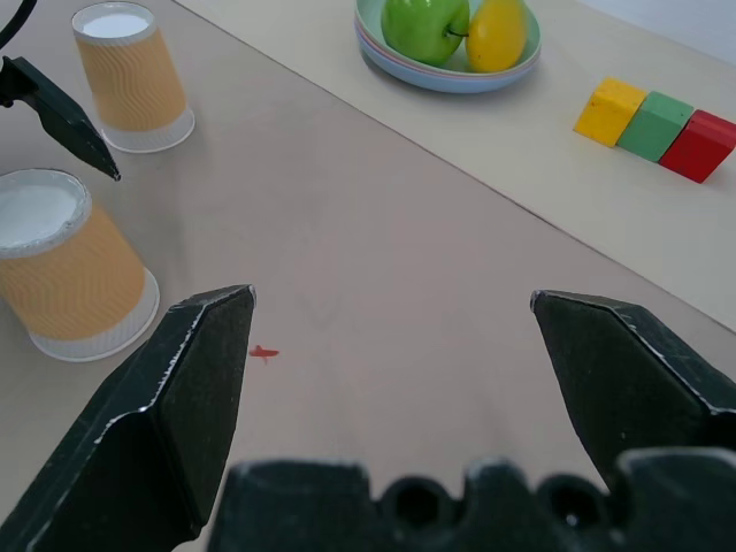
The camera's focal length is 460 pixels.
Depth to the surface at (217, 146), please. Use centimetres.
~37.2 cm
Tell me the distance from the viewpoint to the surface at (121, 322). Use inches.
~10.0 in
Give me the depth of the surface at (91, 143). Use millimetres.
~235 mm
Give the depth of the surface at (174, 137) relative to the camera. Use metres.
~0.363 m
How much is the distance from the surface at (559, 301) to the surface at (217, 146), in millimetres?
~339 mm
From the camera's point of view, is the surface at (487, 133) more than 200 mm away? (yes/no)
yes
